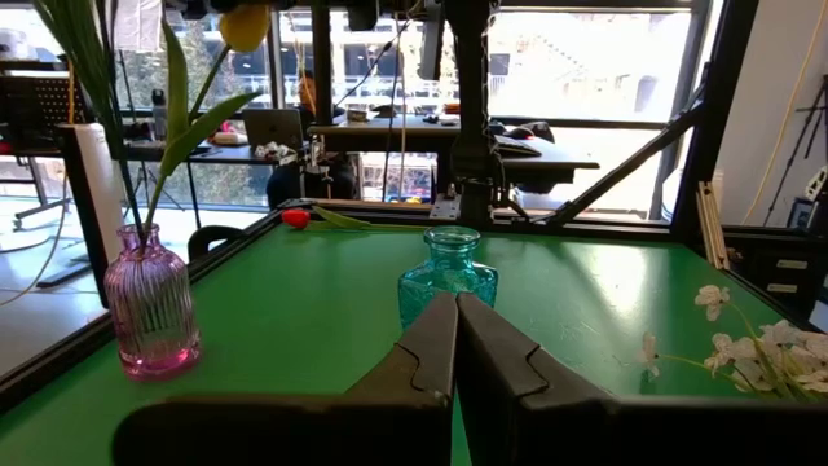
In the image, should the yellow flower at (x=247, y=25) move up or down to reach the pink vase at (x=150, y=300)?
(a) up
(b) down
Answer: b
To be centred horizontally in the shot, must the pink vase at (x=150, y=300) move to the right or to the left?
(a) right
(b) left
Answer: a
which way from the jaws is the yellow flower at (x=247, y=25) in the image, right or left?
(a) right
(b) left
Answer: b
